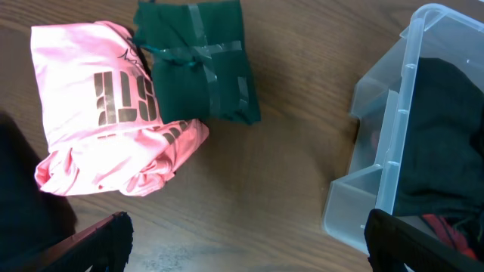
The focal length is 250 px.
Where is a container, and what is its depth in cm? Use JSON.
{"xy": [442, 35], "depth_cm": 27.1}
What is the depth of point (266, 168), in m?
0.323
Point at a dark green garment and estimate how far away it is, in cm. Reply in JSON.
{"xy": [167, 31], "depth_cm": 29.2}
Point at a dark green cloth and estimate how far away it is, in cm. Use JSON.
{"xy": [441, 182], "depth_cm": 26.6}
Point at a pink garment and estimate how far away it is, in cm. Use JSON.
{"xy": [118, 151], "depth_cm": 26.1}
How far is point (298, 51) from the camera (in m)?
0.375
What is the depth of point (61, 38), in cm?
27.8
